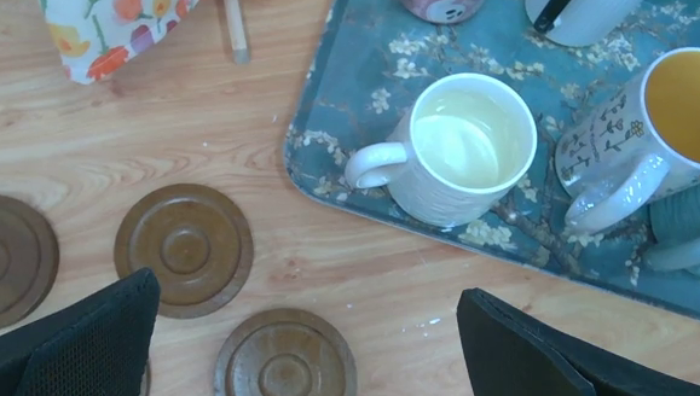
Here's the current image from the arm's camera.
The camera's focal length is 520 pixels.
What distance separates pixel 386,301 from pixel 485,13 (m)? ~0.286 m.
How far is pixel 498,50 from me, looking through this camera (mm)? ~497 mm.
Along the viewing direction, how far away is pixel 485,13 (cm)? ~50.8 cm.
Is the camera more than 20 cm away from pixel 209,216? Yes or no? Yes.
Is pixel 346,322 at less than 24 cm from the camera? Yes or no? No.
